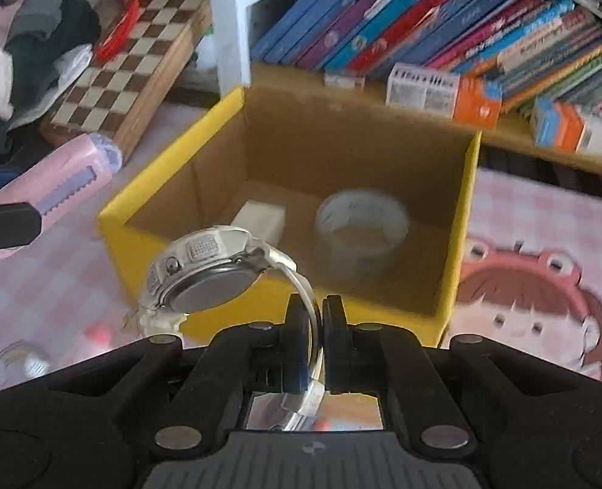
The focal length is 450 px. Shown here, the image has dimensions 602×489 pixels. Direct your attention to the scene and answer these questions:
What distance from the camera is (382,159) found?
0.42m

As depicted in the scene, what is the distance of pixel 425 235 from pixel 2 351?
417 mm

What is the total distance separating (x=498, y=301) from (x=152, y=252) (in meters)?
0.29

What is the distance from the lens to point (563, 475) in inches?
1.71

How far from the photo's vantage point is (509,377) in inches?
3.05

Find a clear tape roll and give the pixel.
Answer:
(362, 228)

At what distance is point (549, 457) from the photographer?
0.05 meters

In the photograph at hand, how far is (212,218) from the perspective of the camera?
1.477ft

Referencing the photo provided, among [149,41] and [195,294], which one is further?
[149,41]

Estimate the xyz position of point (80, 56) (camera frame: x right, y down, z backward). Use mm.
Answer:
(-312, -256, -544)

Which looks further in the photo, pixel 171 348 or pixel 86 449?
pixel 171 348

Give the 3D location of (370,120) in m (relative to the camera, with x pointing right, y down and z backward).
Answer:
(0.062, -0.111, -0.395)

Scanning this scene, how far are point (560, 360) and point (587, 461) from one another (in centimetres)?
34.7

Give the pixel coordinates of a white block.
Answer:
(259, 219)

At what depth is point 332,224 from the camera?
1.391 ft

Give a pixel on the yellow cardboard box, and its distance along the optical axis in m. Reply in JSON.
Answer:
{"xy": [459, 219], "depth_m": 0.299}

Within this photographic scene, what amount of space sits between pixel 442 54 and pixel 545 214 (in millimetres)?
240

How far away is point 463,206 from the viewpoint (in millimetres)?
303

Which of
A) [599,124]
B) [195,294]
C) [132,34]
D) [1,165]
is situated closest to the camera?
[195,294]

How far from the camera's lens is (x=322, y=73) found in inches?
23.66

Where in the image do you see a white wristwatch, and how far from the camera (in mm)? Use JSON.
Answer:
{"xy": [205, 272], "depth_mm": 151}
